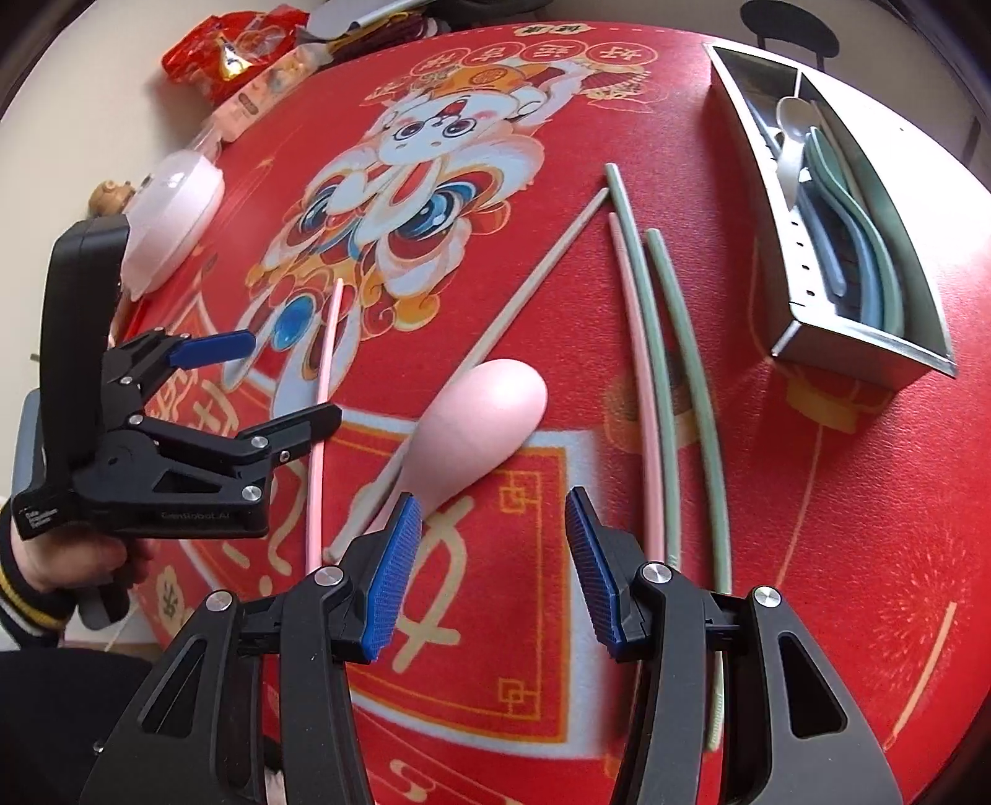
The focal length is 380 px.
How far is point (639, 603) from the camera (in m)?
0.07
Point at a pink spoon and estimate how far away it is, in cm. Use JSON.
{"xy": [483, 417], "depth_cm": 13.4}
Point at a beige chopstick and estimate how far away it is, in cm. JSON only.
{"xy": [363, 513], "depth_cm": 15.8}
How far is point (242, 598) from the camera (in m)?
0.16
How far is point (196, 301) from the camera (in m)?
0.28
